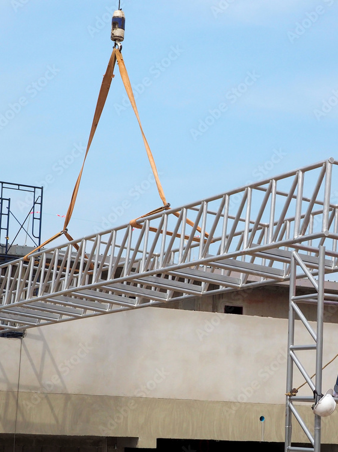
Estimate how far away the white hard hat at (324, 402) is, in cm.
828.9
